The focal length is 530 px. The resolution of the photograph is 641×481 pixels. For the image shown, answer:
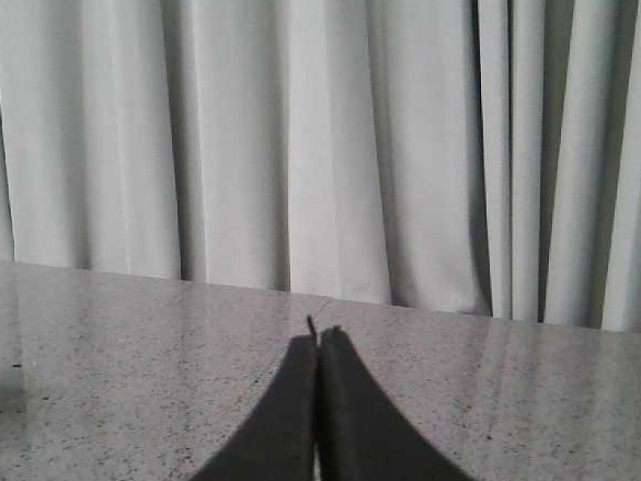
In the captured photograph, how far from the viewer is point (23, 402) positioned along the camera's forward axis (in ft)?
1.31

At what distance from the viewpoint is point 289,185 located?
0.68 meters

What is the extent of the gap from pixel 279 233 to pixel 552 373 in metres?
0.37

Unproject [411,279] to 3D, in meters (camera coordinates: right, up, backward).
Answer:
(0.116, -0.050, -0.684)

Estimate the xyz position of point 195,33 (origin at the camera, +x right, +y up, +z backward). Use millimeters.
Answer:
(-151, 251, -648)

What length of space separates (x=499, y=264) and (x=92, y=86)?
1.971 feet

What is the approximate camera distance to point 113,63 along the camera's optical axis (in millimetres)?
682

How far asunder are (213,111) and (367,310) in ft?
1.02

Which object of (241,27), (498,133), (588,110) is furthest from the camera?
(241,27)

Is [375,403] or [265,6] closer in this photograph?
[375,403]

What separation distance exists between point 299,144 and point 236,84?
0.11m

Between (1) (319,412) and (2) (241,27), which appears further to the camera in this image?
(2) (241,27)

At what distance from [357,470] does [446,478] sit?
11 millimetres

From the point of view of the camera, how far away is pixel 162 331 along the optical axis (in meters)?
0.55

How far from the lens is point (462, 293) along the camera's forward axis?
66.9 cm

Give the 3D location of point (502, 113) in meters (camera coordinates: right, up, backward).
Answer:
(0.205, 0.143, -0.603)

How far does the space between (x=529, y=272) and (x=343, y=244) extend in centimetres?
21.9

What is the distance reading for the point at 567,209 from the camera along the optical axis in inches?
23.93

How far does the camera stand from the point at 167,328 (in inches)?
21.90

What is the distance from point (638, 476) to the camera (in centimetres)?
32.8

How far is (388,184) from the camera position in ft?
2.18

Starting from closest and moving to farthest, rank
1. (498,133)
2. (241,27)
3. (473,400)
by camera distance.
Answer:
(473,400)
(498,133)
(241,27)
